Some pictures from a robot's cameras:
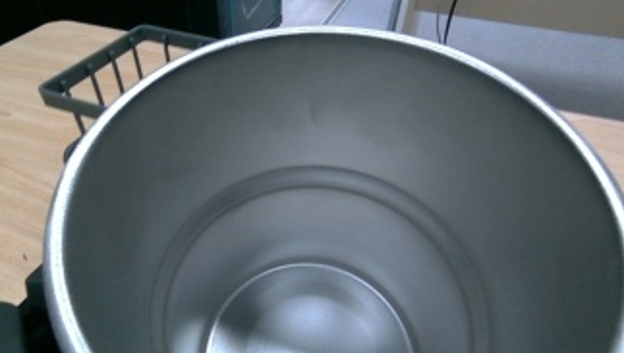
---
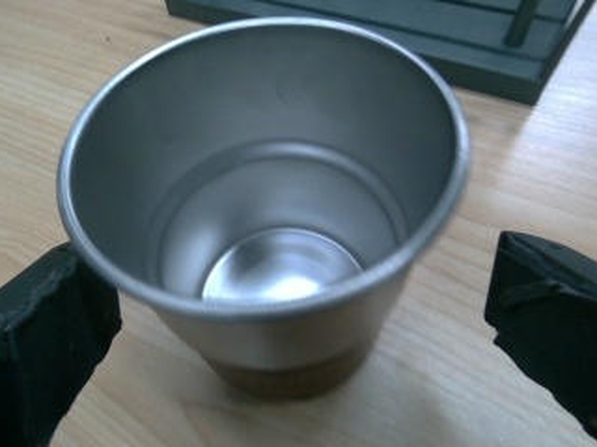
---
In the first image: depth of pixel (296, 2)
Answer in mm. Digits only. 2451
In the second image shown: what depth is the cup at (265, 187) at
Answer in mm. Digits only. 142
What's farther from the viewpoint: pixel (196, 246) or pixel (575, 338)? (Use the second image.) pixel (196, 246)
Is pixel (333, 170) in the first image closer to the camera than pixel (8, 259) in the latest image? yes
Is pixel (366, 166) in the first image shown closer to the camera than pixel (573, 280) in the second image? no
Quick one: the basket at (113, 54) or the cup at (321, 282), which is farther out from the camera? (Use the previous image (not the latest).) basket
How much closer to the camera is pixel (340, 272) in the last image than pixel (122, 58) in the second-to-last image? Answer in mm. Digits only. 311
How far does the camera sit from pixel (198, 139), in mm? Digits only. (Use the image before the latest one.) 83
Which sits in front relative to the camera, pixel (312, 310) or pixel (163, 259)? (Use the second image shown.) pixel (312, 310)
